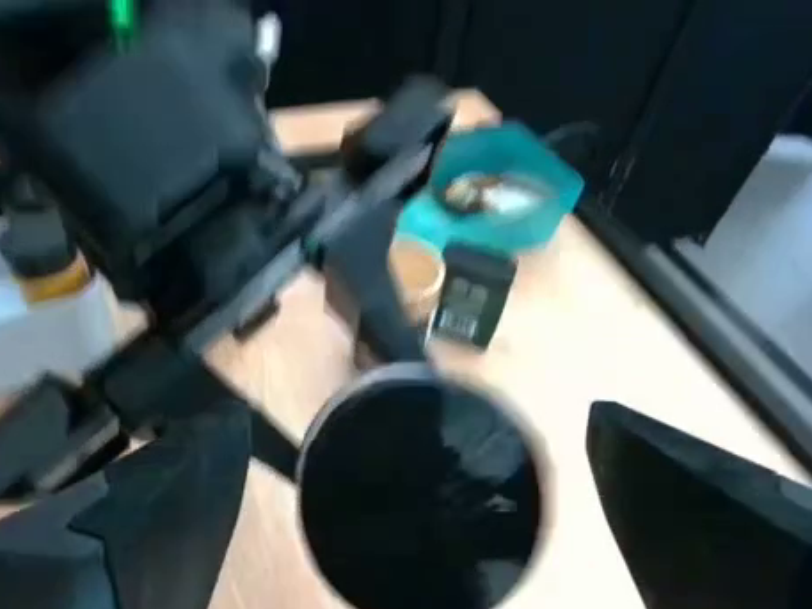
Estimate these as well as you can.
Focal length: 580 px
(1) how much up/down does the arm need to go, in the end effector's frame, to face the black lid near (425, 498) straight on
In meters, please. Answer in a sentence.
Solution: Offset is 0.006 m down.
